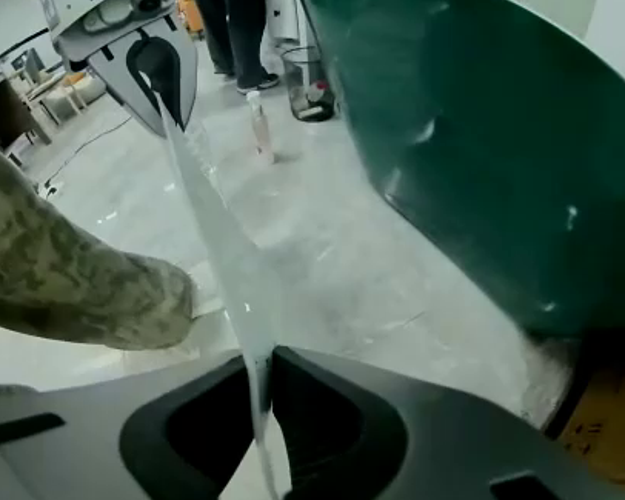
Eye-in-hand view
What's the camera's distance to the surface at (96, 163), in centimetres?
82.7
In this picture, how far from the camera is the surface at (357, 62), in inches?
15.7
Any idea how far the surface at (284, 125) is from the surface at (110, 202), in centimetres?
79.1
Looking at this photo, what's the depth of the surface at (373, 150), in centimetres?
57.6
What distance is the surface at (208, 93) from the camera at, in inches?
44.2
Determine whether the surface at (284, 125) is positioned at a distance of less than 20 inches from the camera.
no
